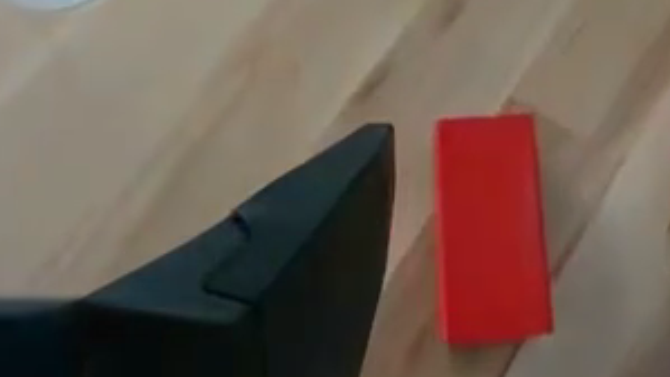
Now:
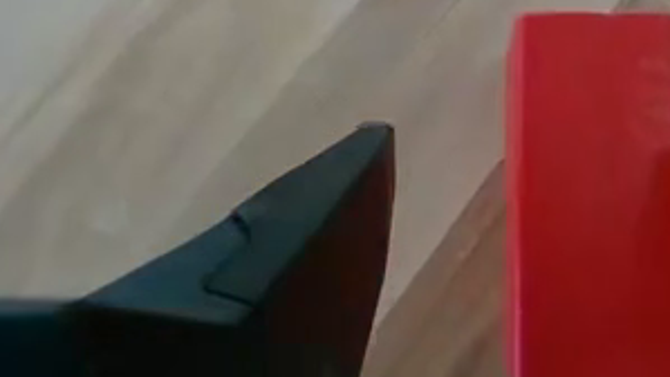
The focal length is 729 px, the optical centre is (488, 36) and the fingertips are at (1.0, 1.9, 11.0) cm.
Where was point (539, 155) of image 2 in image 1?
[453, 208]
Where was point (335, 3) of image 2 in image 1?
[321, 117]
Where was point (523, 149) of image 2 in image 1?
[443, 204]
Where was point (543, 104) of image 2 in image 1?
[454, 174]
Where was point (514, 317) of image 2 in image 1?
[441, 306]
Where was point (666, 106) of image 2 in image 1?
[524, 171]
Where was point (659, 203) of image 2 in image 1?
[524, 233]
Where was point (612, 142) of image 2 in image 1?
[495, 198]
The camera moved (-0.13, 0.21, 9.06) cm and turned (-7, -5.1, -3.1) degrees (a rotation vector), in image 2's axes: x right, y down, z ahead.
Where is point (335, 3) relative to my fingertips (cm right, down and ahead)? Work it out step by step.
In image 1: (321, 117)
Lens distortion: small
Without the rotation = (321, 117) rotated by (7, 5.1, 3.1) degrees = (387, 20)
Shift in x = 387 − 335 = 52 px
Pixels from centre = 387 − 488 = -101 px
Depth = (focal length × move right − pixels from centre × move ahead) / shift = (729 × (-0.13) − (-101) × 9.06) / 52 = (-94.77 − (-915.06)) / 52 = 820.29 / 52 = 15.8 cm
Right of the camera = (x − centre x) × depth / focal length = (335 − 488) × 15.8 / 729 = -3.3 cm
Down from the camera = (y − centre y) × depth / focal length = (3 − 36) × 15.8 / 729 = -0.7 cm
From the fingertips = (right, down, depth) − fingertips = (-3.3, -0.7, 15.8) − (1.0, 1.9, 11.0) = (-4.3, -2.6, 4.8) cm
Would closing now pinch that exact spot? no
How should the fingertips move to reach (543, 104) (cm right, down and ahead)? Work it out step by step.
In image 1: (454, 174)
Lens distortion: small
Without the rotation = (454, 174) rotated by (7, 5.1, 3.1) degrees = (514, 83)
Shift in x = 514 − 543 = -29 px
Pixels from centre = 514 − 488 = 26 px
Depth = (focal length × move right − pixels from centre × move ahead) / shift = (729 × (-0.13) − 26 × 9.06) / (-29) = (-94.77 − 235.56) / (-29) = -330.33 / (-29) = 11.4 cm
Right of the camera = (x − centre x) × depth / focal length = (543 − 488) × 11.4 / 729 = 0.9 cm
Down from the camera = (y − centre y) × depth / focal length = (104 − 36) × 11.4 / 729 = 1.1 cm
From the fingertips = (right, down, depth) − fingertips = (0.9, 1.1, 11.4) − (1.0, 1.9, 11.0) = (-0.1, -0.8, 0.4) cm
Would closing now pinch that exact spot? maybe
